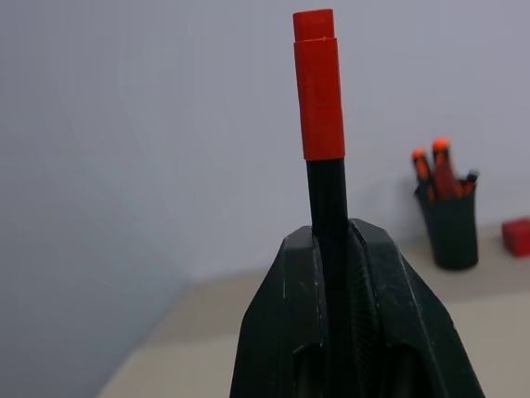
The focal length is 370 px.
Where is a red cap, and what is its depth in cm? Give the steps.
Location: (317, 99)
Endpoints: (313, 10), (324, 159)
Span in the image = √((324 - 313)² + (159 - 10)²) = 149 px
Real span ≈ 3.4 cm
Distance = focal length × real span / span in the image = 370 × 3.4 / 149 = 8.4 cm
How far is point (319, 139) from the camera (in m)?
0.089
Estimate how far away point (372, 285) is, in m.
0.068
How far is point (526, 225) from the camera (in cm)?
51.9
